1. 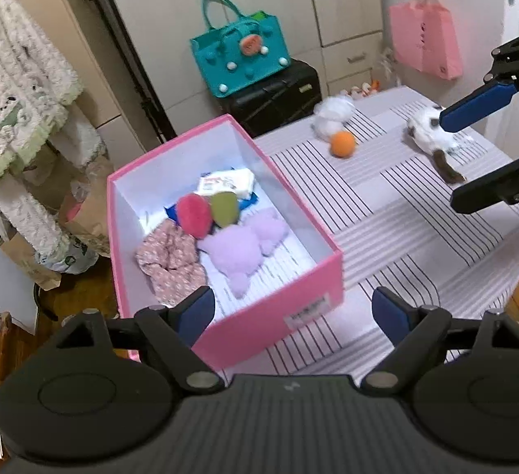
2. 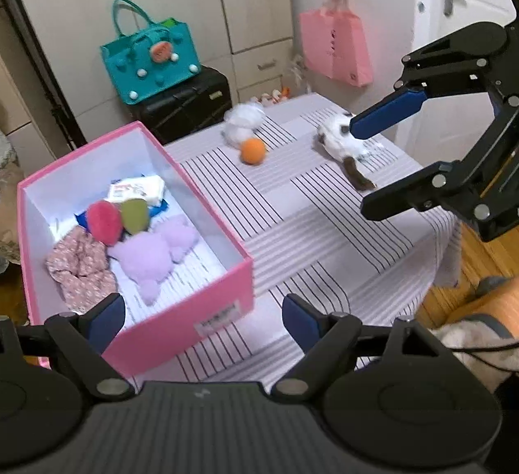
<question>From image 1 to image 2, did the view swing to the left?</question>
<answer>no</answer>
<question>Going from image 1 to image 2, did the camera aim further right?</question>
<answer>yes</answer>
